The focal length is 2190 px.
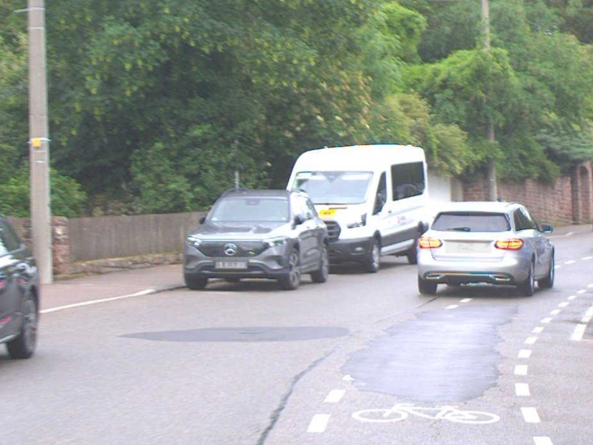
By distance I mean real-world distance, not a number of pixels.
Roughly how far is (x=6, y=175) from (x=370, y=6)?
874 centimetres

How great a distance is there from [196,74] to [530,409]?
32199 millimetres

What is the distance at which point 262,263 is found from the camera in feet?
117

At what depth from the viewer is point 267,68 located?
153ft

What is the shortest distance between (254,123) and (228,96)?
3723mm

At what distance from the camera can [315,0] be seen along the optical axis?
46.3m

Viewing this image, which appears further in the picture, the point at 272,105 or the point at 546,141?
the point at 546,141

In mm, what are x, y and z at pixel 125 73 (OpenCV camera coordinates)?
(-3635, -3156, 46521)

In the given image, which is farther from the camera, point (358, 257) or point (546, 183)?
point (546, 183)

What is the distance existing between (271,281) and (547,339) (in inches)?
384

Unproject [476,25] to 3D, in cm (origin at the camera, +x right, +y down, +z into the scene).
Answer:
(625, -679, 7611)

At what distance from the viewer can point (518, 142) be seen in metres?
75.8

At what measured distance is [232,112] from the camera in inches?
1908

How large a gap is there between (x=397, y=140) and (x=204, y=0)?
8385mm

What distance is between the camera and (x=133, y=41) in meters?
46.3

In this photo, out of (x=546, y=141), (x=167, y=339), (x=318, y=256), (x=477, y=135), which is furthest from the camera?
(x=546, y=141)

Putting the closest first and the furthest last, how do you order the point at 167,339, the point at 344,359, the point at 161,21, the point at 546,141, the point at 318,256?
the point at 344,359 < the point at 167,339 < the point at 318,256 < the point at 161,21 < the point at 546,141

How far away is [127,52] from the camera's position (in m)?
46.5

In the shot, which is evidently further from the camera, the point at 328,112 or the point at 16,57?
the point at 328,112

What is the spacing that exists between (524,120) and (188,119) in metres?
25.2

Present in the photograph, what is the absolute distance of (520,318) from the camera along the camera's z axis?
3092cm

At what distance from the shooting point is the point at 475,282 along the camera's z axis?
108 ft

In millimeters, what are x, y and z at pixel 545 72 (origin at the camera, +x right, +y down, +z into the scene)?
(8458, -5057, 74475)
